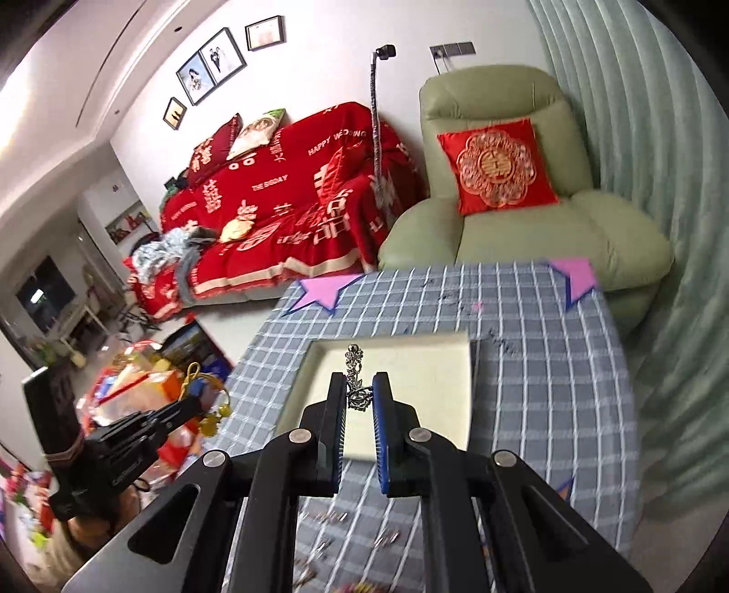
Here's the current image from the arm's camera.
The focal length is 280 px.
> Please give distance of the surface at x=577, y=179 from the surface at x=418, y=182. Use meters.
My estimate is 0.916 meters.
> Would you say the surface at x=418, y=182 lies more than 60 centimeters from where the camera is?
yes
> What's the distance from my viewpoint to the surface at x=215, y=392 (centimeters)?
The surface at x=215, y=392 sits about 76.4 centimeters away.
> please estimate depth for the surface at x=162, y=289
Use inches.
It's roughly 77.7 inches from the lens.
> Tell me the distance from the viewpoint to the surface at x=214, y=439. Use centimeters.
47.0 centimeters or so.
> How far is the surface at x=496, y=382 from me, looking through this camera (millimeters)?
The camera is 368 millimeters from the surface at x=496, y=382.
